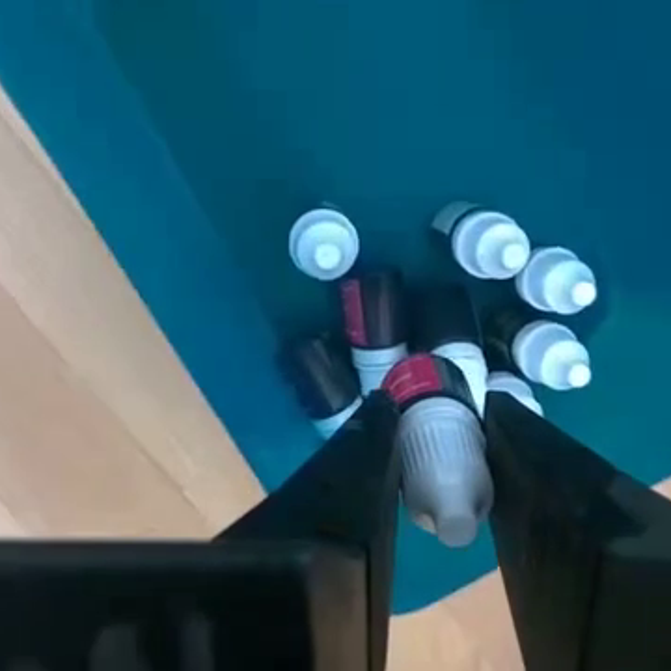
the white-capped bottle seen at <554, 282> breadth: 18 millimetres
